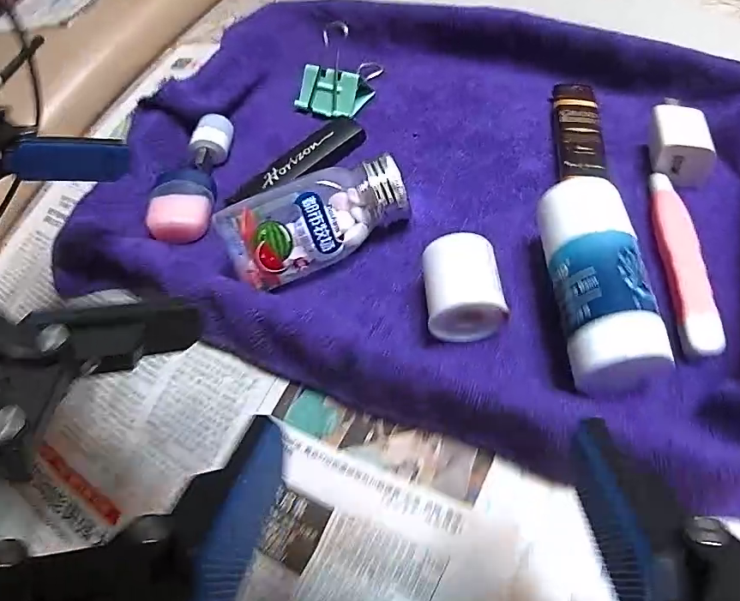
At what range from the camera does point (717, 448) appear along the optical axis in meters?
0.138

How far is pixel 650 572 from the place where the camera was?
6.3 centimetres

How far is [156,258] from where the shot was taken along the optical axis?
8.99 inches

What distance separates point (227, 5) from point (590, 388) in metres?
0.465

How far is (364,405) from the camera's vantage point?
0.205 metres

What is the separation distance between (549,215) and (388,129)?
122mm

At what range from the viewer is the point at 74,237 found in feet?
0.842

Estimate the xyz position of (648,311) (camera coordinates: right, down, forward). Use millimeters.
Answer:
(95, 4, 163)

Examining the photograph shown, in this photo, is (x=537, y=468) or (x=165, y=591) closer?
(x=165, y=591)

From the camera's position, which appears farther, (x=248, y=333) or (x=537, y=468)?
(x=248, y=333)

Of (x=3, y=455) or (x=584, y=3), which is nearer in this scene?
(x=3, y=455)

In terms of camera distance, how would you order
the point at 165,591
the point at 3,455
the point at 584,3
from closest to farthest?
the point at 165,591 → the point at 3,455 → the point at 584,3

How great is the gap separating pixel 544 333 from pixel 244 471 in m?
0.142

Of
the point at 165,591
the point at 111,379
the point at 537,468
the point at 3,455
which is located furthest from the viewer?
the point at 111,379

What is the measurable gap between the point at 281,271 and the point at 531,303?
4.18 inches

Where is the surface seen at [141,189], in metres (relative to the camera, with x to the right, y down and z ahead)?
(-0.131, -0.062, 0.276)

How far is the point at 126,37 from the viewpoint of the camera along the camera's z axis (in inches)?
15.26

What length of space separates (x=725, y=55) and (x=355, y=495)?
349mm

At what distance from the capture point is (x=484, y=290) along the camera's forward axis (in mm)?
189

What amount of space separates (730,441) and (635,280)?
0.218 ft

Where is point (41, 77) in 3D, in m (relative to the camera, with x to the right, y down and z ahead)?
(-0.300, -0.194, 0.376)

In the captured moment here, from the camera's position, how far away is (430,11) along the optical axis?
0.289m

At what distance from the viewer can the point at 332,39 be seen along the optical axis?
0.329m
